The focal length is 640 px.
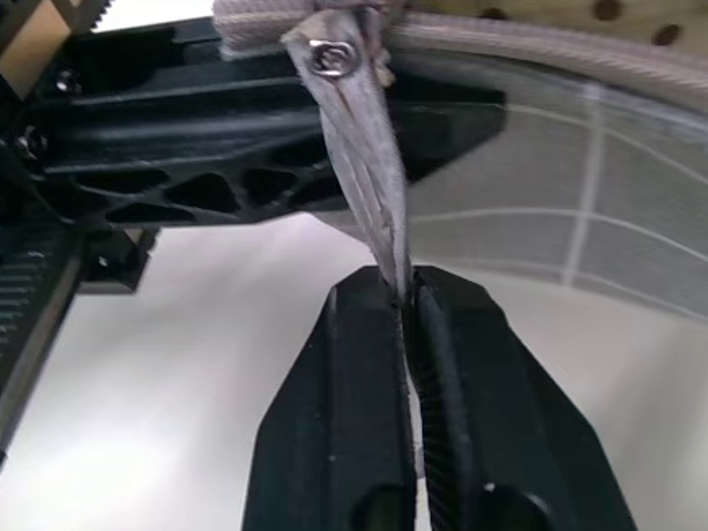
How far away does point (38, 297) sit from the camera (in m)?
0.107

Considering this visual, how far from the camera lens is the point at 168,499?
15.9cm

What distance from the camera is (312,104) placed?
0.092m

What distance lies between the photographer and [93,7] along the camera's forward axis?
124 millimetres

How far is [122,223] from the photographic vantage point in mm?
114

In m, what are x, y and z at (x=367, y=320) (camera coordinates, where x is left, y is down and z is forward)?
(-0.002, 0.006, 0.076)

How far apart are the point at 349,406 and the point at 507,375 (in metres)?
0.017

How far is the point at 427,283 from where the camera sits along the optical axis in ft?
0.277

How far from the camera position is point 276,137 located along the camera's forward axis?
94 millimetres

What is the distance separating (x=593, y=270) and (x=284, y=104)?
7.0 centimetres

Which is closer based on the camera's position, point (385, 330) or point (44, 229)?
point (385, 330)

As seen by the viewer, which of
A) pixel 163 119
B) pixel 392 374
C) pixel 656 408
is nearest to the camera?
pixel 392 374

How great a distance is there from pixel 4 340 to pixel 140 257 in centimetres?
3.4

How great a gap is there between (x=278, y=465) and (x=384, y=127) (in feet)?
0.142

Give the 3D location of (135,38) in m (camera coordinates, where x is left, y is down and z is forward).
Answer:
(0.039, -0.041, 0.111)

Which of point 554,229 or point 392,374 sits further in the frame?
point 554,229

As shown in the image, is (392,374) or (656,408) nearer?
(392,374)

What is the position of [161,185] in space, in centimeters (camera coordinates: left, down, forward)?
(3.2, -1.3, 10.3)

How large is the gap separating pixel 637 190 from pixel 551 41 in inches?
1.30

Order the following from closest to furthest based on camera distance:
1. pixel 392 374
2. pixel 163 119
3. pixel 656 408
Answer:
pixel 392 374 < pixel 163 119 < pixel 656 408

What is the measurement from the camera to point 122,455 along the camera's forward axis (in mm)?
165

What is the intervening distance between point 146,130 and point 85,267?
0.034 metres

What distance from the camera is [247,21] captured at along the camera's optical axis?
0.284 feet
